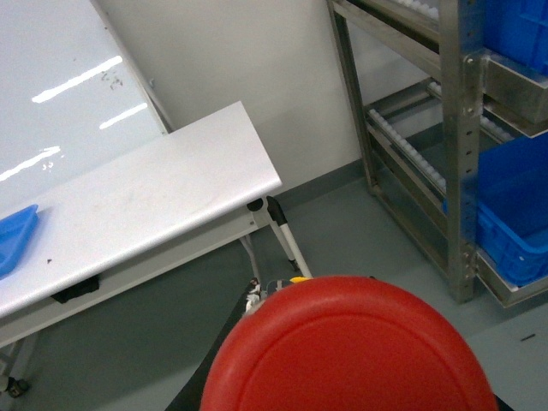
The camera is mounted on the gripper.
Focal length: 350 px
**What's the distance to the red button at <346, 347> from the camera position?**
60 mm from the camera.

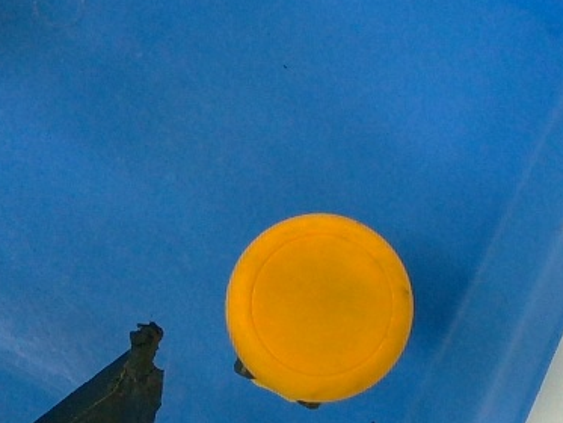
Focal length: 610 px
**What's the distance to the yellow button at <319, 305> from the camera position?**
119 mm from the camera.

